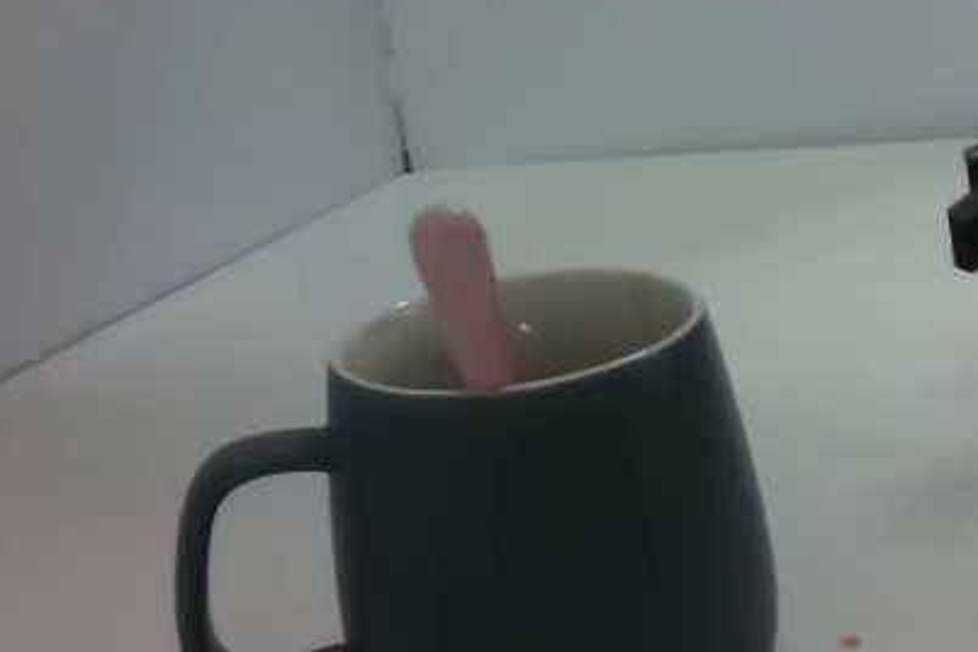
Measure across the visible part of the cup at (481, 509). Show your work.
True span ~ 11.6 cm
Edge pixels: (186, 509), (762, 509)
Apparent span = 762 - 186 = 576 px
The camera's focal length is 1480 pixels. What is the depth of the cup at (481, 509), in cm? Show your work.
Distance = focal length * true span / apparent span = 1480 * 11.6 / 576 = 29.8 cm
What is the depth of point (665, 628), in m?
0.28
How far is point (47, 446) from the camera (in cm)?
54.8
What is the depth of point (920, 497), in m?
0.40
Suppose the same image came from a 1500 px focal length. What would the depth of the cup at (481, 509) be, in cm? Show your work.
Distance = focal length * true span / apparent span = 1500 * 11.6 / 576 = 30.2 cm
